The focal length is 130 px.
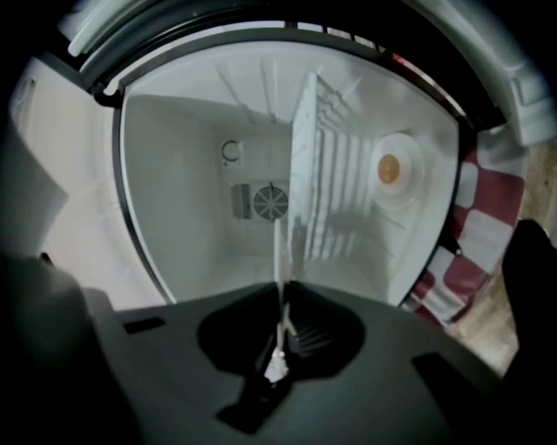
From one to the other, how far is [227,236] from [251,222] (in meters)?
0.082

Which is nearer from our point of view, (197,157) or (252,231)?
(197,157)

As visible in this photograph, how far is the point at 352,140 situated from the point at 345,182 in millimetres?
102

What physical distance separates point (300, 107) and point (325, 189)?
198mm

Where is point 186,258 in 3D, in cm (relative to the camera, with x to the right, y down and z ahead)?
(-16.0, 6.6, 19.0)

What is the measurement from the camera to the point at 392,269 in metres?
0.209

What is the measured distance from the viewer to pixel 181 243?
0.179 meters

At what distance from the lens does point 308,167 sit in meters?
0.113

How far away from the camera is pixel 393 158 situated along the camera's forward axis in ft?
0.610

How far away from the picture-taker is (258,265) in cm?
34.1

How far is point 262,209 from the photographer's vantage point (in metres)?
0.307

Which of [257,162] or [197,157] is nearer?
[197,157]

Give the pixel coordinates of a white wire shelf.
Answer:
(326, 166)

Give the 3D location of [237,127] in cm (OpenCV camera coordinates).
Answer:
(-8.9, -19.0, 23.0)

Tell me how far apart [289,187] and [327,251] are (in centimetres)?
21.9

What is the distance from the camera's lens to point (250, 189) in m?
0.294

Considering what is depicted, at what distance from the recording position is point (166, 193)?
0.473 feet

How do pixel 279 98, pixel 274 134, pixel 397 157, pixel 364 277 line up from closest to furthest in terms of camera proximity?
pixel 279 98
pixel 397 157
pixel 274 134
pixel 364 277
